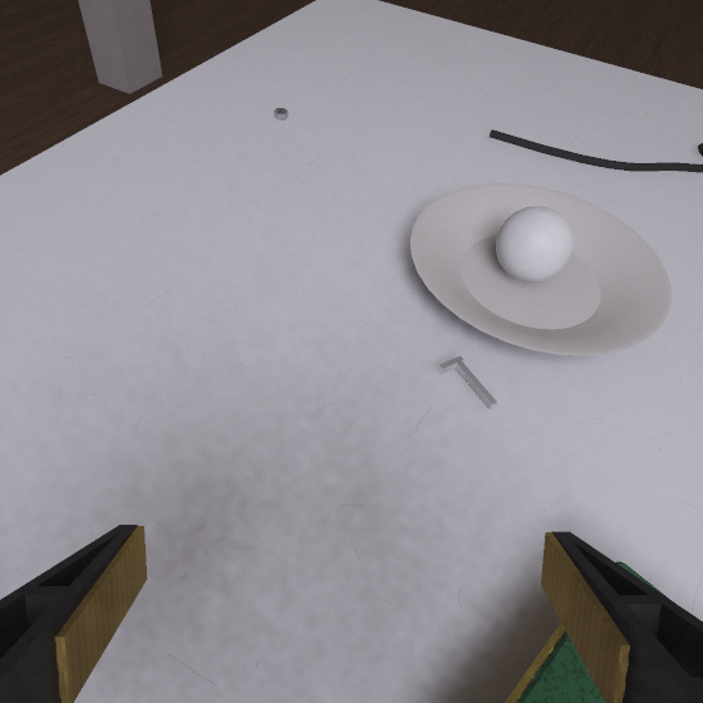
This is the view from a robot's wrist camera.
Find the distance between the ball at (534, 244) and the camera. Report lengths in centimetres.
31.3 centimetres.

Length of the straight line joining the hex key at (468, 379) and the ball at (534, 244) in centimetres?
Estimated: 8.5 centimetres.

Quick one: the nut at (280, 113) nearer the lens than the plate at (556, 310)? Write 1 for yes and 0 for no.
0

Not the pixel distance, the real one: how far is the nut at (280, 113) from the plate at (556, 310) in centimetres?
I'd say 26.5 centimetres.

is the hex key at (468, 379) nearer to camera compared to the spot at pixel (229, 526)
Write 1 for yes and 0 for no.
0

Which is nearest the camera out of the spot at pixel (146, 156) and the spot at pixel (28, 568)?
Closer: the spot at pixel (28, 568)

